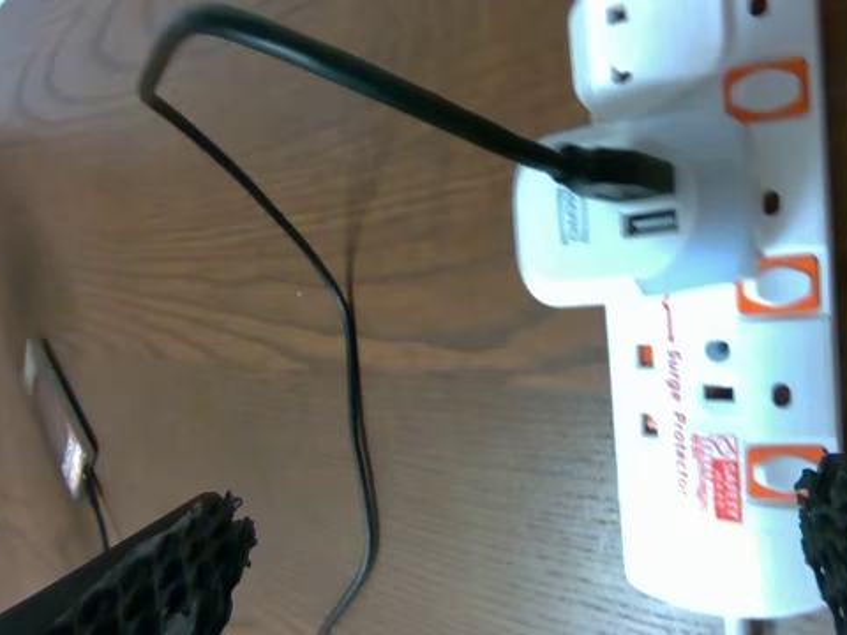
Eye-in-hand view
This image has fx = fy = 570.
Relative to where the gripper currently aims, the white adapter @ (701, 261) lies 1.9 inches to the right and 1.0 inches up.
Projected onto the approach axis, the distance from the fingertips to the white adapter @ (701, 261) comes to 2.4 inches.
